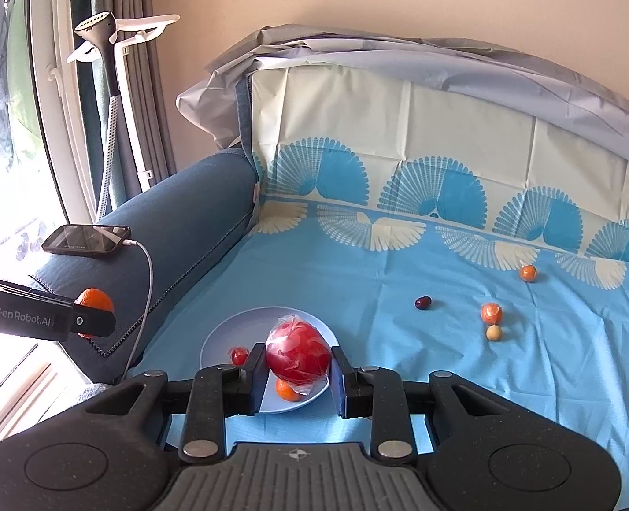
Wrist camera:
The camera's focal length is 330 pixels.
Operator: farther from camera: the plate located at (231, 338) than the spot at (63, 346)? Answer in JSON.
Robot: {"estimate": true}
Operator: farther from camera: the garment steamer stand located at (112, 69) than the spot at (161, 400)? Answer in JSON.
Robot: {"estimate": true}
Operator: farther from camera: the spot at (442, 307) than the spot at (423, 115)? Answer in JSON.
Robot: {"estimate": false}
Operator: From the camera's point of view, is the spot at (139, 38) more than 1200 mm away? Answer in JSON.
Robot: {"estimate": false}
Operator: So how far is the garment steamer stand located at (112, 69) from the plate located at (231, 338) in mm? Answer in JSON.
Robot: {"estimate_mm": 806}
